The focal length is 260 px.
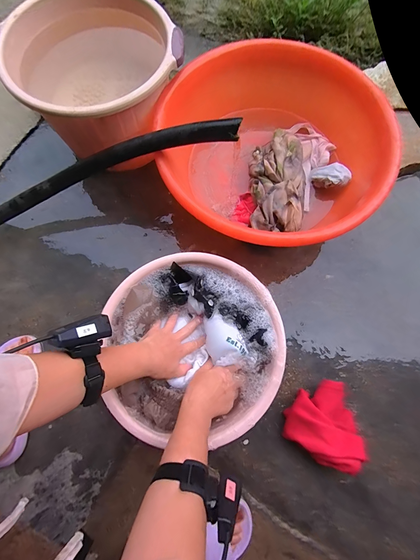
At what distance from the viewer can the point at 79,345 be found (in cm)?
32.1

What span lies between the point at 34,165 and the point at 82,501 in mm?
845

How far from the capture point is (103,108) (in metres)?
0.518

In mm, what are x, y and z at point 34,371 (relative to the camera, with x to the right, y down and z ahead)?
(-184, 96, 271)

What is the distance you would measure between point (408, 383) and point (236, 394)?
0.422 m

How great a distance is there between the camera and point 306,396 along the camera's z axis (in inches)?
21.50

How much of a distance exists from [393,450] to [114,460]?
0.596 metres

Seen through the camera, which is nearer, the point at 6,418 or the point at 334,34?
the point at 6,418

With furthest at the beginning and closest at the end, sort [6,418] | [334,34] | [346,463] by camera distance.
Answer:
[334,34] → [346,463] → [6,418]

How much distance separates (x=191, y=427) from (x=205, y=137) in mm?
483

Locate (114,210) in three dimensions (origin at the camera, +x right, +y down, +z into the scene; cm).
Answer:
(-26.7, -19.5, 72.0)

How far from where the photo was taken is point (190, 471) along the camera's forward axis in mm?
321

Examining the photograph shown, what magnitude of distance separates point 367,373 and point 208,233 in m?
0.504

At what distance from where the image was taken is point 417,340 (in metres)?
0.621

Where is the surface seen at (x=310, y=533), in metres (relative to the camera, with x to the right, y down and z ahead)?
(0.201, 0.508, 0.519)

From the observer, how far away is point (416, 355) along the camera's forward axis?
0.611 m

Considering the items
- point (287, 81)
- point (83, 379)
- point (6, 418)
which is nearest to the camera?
point (6, 418)

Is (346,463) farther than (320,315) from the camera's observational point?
No

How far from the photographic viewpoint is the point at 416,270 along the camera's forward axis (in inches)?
26.81

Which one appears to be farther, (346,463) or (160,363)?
(346,463)

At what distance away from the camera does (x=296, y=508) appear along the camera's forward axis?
53.0 cm

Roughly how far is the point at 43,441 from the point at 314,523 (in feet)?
1.908

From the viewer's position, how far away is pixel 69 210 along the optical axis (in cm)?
71.5
